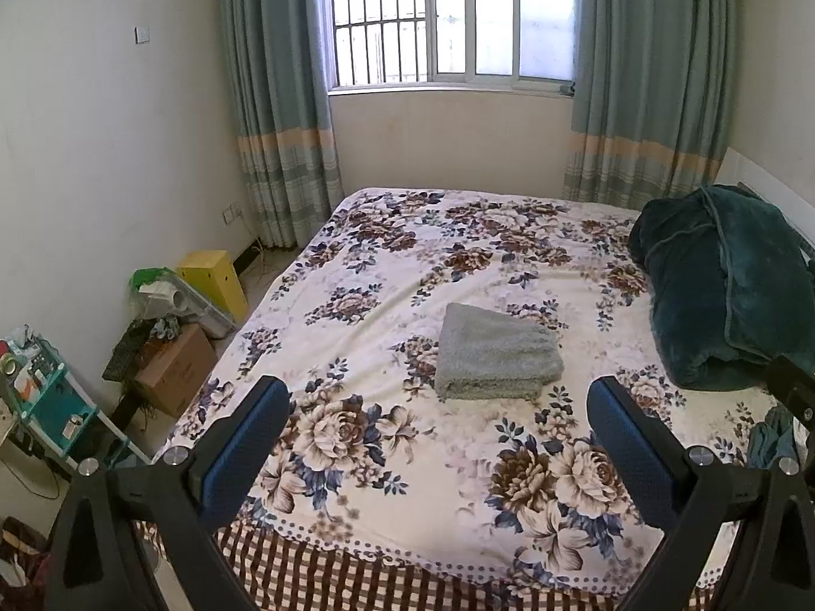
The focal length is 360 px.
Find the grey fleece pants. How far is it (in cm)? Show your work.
Pixel: (496, 353)
Edges: (438, 350), (563, 365)
Span in pixels = √((563 − 438)² + (365 − 350)²) = 126 px
Physical span ≈ 30.4 cm
Depth = focal length × physical span ÷ span in pixels = 360 × 30.4 ÷ 126 = 86.9 cm
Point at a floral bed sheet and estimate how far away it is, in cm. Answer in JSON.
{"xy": [374, 285], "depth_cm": 117.5}
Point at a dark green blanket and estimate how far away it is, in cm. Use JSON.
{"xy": [730, 291], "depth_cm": 71.8}
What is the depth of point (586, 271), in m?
1.211
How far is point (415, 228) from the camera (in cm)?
147.3
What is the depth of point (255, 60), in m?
1.582
